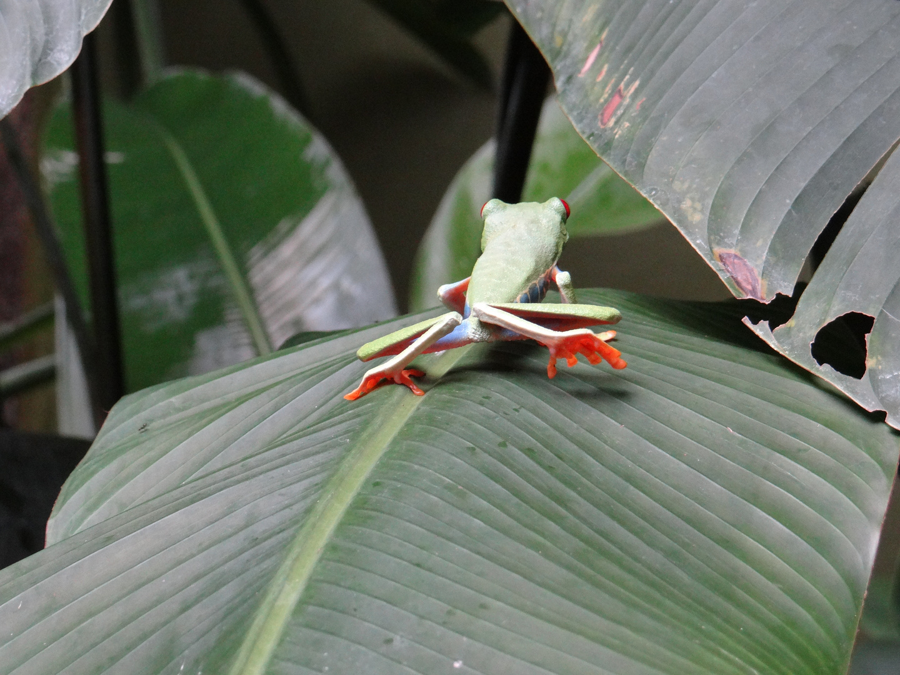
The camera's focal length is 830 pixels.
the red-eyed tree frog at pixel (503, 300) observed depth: 16.1 centimetres
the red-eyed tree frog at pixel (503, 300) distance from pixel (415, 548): 5.6 centimetres
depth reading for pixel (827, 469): 13.9 centimetres
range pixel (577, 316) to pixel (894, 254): 5.4 centimetres
